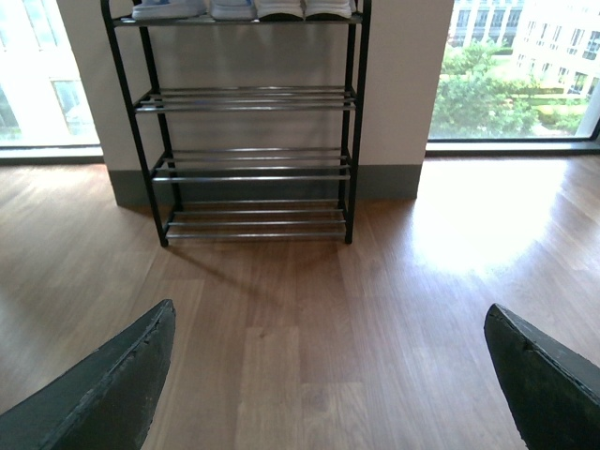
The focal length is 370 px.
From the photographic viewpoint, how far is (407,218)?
1.089 meters

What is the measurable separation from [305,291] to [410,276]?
0.252 metres

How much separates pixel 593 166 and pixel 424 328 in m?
1.149

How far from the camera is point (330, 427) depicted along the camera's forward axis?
0.584 metres

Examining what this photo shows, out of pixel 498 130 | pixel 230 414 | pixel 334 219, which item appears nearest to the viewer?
pixel 230 414

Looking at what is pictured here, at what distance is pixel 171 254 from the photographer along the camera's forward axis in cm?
94.0

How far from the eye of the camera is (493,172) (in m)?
1.342

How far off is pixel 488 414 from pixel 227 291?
0.548m

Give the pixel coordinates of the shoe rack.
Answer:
[248,98]

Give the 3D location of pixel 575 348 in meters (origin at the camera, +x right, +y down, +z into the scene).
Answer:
(0.525, 0.227, 0.706)

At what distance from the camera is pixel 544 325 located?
0.750 metres

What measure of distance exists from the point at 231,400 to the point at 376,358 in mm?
269

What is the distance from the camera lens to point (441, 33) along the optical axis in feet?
2.948

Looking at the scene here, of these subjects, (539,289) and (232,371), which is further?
(539,289)

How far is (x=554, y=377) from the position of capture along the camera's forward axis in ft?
0.242

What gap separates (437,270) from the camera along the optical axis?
89.4 cm

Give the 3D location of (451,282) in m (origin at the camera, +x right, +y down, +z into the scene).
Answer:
(0.349, 0.123, 0.859)

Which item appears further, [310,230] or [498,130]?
[498,130]
